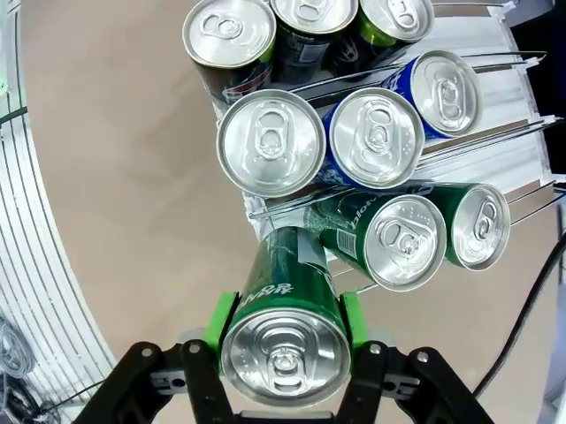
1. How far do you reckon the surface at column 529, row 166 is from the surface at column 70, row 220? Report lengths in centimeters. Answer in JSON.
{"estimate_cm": 53.0}
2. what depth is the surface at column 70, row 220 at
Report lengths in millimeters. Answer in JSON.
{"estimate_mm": 279}
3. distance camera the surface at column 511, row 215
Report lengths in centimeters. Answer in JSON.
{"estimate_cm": 31.4}
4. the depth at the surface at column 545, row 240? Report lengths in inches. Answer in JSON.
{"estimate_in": 12.8}
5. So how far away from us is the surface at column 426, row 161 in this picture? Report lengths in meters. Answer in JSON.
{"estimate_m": 0.292}
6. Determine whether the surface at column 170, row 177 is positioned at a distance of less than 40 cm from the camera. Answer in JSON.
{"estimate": true}
